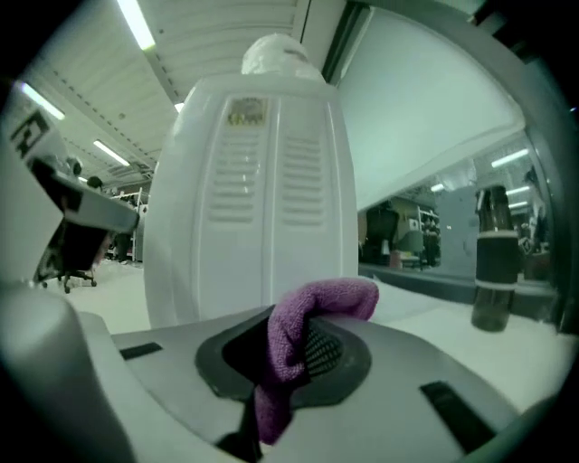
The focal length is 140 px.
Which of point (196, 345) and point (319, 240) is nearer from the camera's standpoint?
point (196, 345)

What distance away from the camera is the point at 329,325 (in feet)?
0.224

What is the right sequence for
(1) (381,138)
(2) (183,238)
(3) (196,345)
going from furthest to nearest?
(1) (381,138), (2) (183,238), (3) (196,345)

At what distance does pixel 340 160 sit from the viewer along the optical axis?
0.166 meters

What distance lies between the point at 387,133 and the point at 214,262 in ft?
2.778

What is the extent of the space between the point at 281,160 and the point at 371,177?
72.4cm

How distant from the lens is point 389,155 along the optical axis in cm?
51.2

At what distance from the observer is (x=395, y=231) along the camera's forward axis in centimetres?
147.5

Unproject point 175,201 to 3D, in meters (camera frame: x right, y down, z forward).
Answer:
(-0.132, -0.041, 0.129)

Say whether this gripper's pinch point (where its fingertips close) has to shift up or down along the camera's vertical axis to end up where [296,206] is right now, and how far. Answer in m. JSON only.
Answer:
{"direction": "up", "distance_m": 0.086}

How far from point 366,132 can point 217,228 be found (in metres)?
0.965

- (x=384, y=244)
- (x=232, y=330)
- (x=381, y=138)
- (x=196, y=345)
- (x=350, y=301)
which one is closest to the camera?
(x=196, y=345)

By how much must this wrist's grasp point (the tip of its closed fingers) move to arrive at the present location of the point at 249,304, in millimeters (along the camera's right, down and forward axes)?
(-37, 20, 30)

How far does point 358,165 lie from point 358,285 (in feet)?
3.021

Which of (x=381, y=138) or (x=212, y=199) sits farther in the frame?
(x=381, y=138)

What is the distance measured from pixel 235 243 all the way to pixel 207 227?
0.036 m

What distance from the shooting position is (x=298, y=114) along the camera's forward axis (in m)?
0.162

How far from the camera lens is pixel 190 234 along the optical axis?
0.431ft

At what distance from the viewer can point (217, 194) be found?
13.8cm

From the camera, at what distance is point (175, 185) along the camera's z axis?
0.130m

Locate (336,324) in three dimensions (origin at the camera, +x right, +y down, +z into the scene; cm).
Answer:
(2.8, 5.2, 7.1)

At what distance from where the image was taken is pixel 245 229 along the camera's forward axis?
0.141m

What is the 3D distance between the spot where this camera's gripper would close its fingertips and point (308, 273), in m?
0.052

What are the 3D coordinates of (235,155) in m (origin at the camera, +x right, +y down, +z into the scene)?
(-0.065, -0.097, 0.143)

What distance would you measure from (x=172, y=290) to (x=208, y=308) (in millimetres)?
49

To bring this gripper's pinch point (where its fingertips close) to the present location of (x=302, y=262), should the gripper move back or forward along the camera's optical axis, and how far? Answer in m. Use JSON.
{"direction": "forward", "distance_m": 0.042}

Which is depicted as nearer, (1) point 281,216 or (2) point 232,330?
(2) point 232,330
